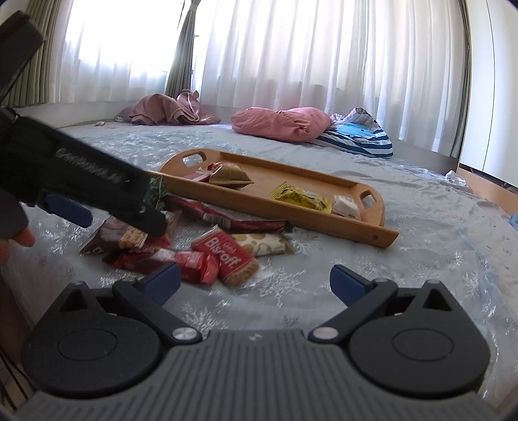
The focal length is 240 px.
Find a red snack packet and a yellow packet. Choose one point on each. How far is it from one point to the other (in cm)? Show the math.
Red snack packet: pixel (238, 265), depth ≈ 19.2 cm
Yellow packet: pixel (287, 193), depth ≈ 34.3 cm
Difference in the image plane ≈ 8.8 cm
Depth difference = 34.3 - 19.2 = 15.1 cm
Total distance = √(difference in the image plane² + depth difference²) = √(8.8² + 15.1²) = 17.5 cm
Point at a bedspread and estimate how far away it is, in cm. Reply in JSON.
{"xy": [457, 239], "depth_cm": 32.8}
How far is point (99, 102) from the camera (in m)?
1.202
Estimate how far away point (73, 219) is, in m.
0.175
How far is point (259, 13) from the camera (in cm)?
146.4
